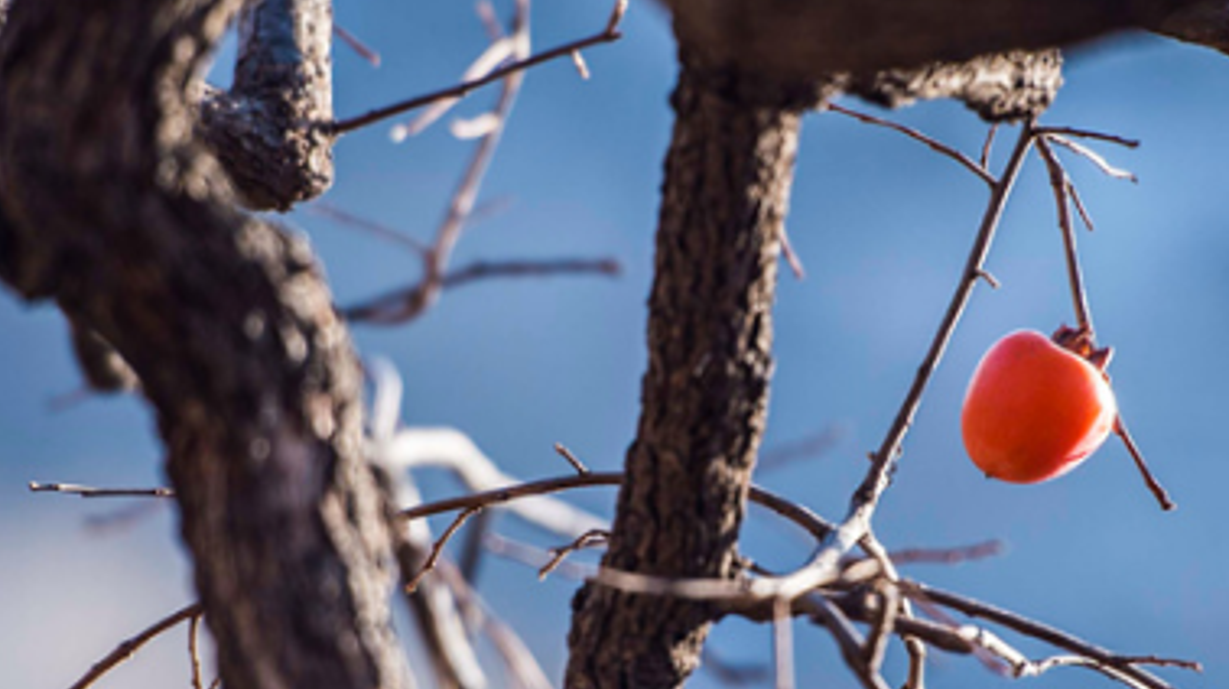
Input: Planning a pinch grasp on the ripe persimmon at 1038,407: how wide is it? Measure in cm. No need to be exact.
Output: 6 cm
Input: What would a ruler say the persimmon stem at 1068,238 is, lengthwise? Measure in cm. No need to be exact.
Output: 9 cm
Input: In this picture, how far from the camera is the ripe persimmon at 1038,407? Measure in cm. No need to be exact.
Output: 92 cm
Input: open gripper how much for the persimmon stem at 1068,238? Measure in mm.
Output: 6 mm
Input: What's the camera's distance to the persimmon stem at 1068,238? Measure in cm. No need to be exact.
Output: 86 cm
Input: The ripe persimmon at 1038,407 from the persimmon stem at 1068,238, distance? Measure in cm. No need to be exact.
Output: 9 cm
